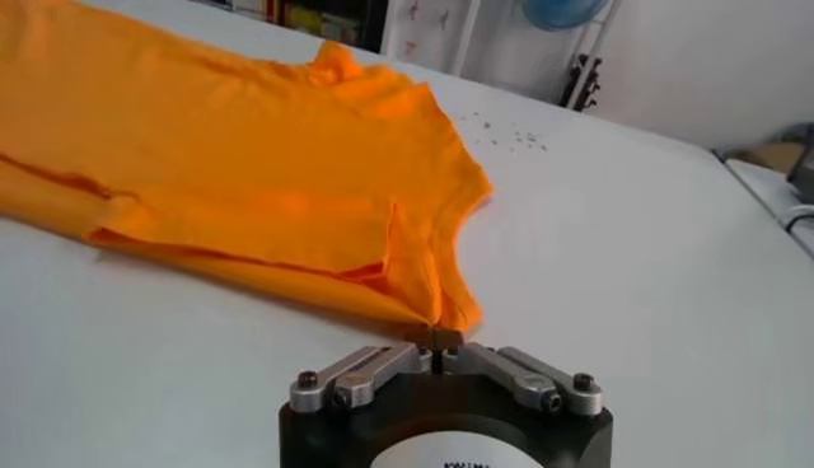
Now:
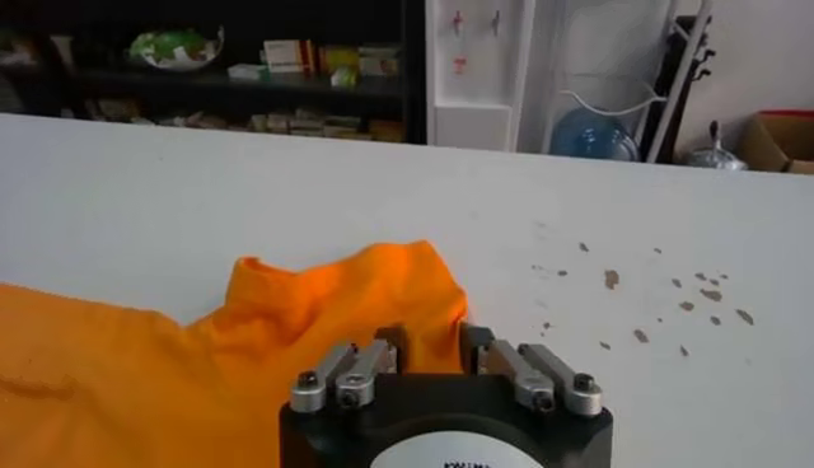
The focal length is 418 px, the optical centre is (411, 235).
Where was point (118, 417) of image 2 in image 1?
[233, 110]
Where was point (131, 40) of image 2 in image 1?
out of view
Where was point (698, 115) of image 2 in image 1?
hidden
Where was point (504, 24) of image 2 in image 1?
[451, 21]
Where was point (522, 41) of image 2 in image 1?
[463, 39]
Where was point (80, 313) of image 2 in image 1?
[190, 73]
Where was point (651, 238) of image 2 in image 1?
[511, 117]
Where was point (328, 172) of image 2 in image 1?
hidden
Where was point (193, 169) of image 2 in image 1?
[235, 31]
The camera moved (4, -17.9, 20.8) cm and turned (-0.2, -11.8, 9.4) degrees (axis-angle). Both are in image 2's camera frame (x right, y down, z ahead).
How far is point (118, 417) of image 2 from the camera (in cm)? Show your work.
Same point in image 1: (233, 110)
Lens distortion: small
Without the rotation = (233, 110) rotated by (0.2, 11.8, -9.4) degrees = (311, 139)
Disparity in y = 139 - 417 = -278 px
Pixels from centre = 139 - 235 = -96 px
Depth = (focal length × move down - pixels from centre × move ahead) / disparity = (418 × (-17.9) - (-96) × 20.8) / (-278) = (-7482.2 - (-1996.8)) / (-278) = -5485.4 / (-278) = 19.7 cm
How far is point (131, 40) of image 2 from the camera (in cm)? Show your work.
Same point in image 1: out of view, so can't triangulate
Depth ≈ 174.7 cm
